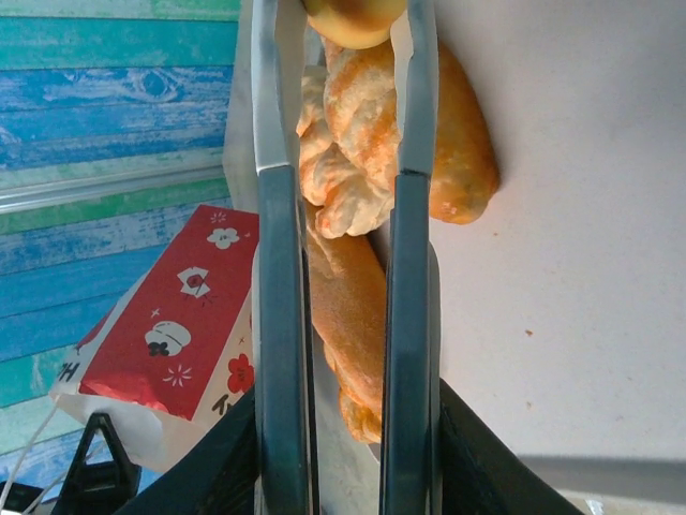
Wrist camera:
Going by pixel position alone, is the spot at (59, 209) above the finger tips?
Yes.
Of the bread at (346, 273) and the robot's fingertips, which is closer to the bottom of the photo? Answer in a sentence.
The robot's fingertips are nearer the bottom of the photo than the bread at (346, 273).
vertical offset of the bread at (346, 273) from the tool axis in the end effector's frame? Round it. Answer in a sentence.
Move the gripper 6 cm down.
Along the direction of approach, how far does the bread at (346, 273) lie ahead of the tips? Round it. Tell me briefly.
16 cm more.
